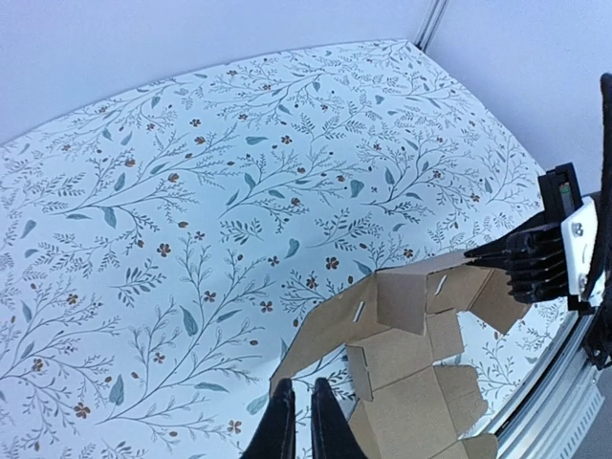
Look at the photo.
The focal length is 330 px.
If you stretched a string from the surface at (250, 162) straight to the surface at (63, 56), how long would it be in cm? approx. 35.3 centimetres
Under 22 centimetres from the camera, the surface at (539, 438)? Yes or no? no
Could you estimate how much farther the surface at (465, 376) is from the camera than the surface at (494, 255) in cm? approx. 11.5 centimetres
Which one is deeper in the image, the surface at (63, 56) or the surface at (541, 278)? the surface at (63, 56)
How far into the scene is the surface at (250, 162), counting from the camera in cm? approx. 43.8 centimetres
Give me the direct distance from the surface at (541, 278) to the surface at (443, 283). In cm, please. approx. 20.6 centimetres
